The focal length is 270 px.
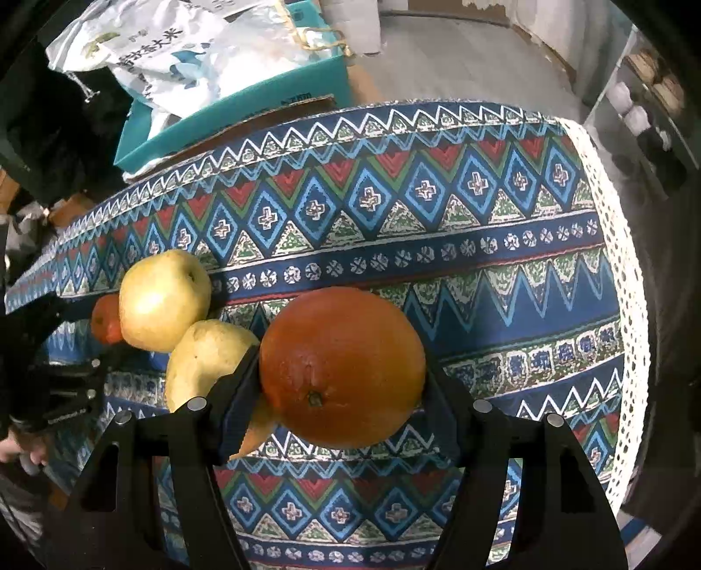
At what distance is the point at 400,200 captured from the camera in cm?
16.4

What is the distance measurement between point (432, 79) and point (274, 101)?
69.3 cm

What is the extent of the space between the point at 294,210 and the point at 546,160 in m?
0.185

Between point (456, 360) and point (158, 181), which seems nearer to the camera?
point (456, 360)

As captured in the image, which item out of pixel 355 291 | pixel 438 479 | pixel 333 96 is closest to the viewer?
pixel 355 291

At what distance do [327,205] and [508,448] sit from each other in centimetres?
16.2

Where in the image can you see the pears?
(164,301)

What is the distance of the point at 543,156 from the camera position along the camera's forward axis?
0.445ft

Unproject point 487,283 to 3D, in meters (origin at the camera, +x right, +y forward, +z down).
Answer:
(0.090, 0.147, 0.000)

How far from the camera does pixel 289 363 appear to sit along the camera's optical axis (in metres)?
0.088

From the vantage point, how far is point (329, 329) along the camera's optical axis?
0.293 feet

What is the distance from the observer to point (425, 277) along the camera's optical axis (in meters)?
0.157

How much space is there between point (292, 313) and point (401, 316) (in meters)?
0.041

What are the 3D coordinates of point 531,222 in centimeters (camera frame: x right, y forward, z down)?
(12.7, 14.2, -4.0)

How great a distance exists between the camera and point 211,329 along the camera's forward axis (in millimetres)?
121

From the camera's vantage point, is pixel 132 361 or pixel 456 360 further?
pixel 132 361

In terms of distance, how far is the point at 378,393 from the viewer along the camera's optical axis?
0.276 ft

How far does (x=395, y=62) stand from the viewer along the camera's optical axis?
27.22 inches
